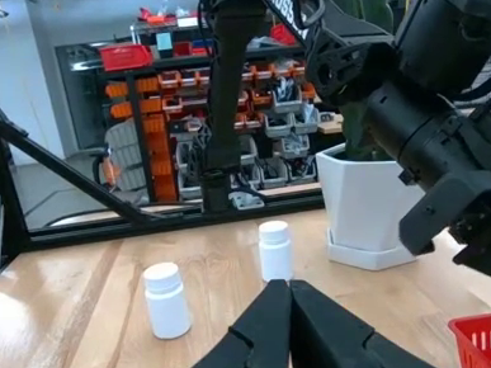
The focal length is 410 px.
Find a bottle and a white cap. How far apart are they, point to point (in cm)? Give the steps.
Bottle: pixel (169, 312), depth ≈ 41.7 cm
White cap: pixel (273, 230), depth ≈ 49.6 cm
Offset in the image plane ≈ 13.8 cm
Depth offset = 49.6 - 41.7 = 7.9 cm
Distance = √(offset in the image plane² + depth offset²) = √(13.8² + 7.9²) = 15.9 cm
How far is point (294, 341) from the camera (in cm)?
8.8
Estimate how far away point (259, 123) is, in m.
2.409
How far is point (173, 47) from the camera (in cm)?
288.6
